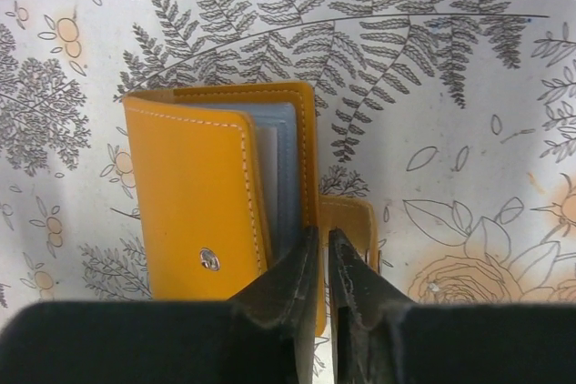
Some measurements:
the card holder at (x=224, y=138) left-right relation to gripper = Left.
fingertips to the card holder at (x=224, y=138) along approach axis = 25 mm.
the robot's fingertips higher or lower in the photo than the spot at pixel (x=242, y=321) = Higher.
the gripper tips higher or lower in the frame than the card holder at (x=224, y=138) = Lower.
